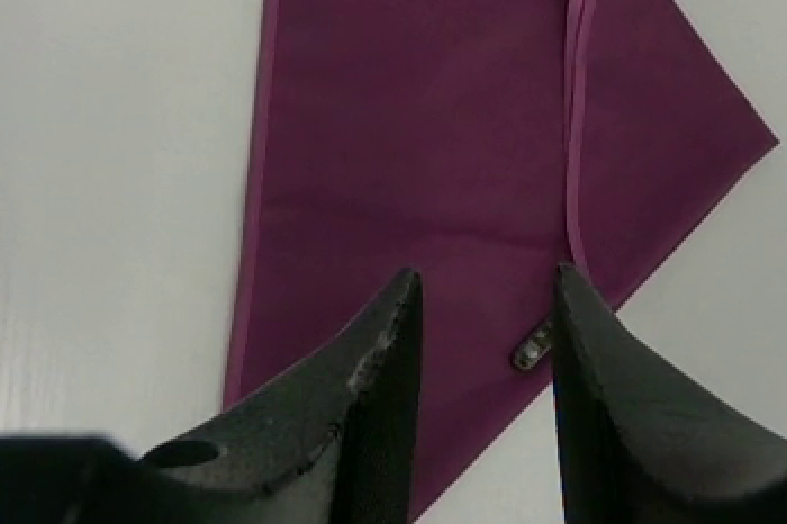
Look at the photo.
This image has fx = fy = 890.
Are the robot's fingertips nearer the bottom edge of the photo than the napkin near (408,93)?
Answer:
Yes
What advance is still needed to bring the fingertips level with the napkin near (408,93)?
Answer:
10.5 inches
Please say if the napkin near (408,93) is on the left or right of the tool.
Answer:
Left
